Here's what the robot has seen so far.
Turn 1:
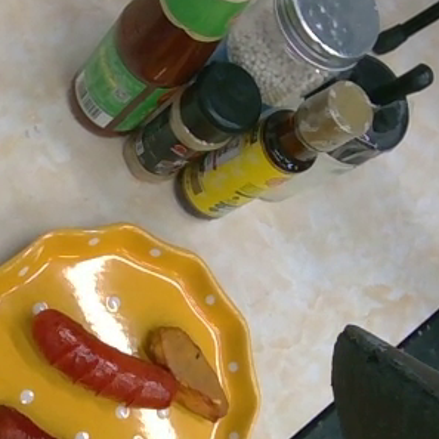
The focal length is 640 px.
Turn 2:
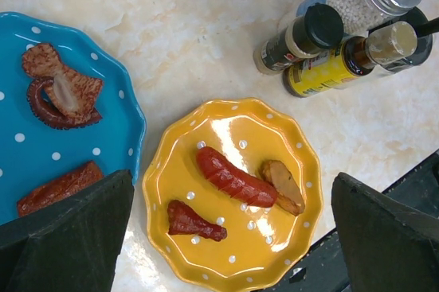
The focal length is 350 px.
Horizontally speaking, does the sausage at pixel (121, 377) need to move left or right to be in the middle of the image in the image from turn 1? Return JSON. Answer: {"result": "right"}
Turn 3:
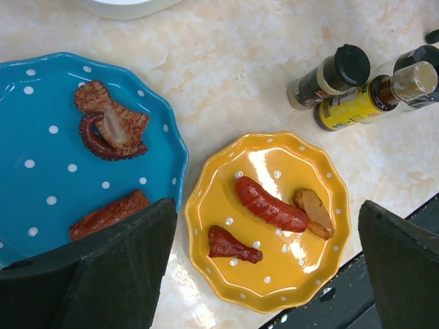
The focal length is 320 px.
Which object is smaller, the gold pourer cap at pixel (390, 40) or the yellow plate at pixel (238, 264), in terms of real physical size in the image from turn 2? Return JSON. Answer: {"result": "gold pourer cap"}
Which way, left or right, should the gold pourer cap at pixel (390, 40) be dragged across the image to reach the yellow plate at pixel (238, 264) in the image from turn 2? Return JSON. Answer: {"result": "left"}
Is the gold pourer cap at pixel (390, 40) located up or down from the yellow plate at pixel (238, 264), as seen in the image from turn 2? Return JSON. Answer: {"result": "up"}
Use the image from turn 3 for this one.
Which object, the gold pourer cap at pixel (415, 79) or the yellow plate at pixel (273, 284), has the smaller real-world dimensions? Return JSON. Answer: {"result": "gold pourer cap"}
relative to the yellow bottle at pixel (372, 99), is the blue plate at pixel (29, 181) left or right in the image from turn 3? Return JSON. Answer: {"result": "left"}
